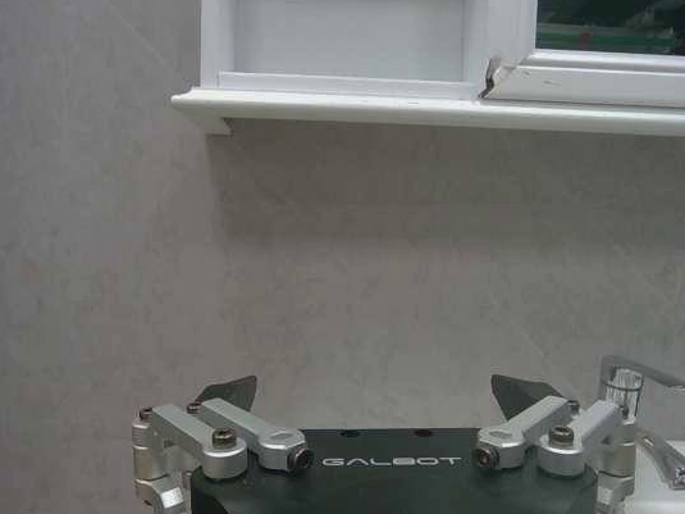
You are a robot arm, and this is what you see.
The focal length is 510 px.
Measured from the camera, the spot at 81,436 is 0.595 m away.
The depth of the spot at 31,326 is 0.587 m.
The 3D distance between the spot at 126,285 and the spot at 31,326 comes to 0.123 m.
Looking through the camera, the spot at 565,165 is about 0.592 m away.
Measured in 3D, the distance from the spot at 332,278 to the spot at 81,436 is 0.358 m.
